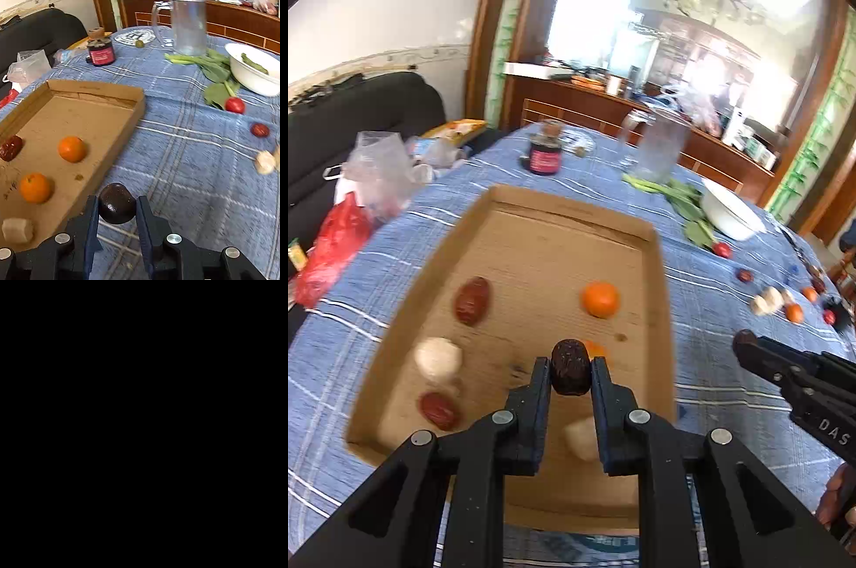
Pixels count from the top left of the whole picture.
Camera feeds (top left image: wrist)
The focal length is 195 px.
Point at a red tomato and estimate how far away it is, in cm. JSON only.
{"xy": [234, 104], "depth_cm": 23.8}
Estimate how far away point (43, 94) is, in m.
0.35
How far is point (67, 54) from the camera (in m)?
0.94
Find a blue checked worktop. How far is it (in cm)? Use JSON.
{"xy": [213, 217], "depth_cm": 17.0}
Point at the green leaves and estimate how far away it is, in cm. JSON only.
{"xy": [216, 74], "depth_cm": 31.0}
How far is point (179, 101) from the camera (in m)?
0.27
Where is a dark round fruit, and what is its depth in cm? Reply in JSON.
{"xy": [117, 207], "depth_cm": 11.6}
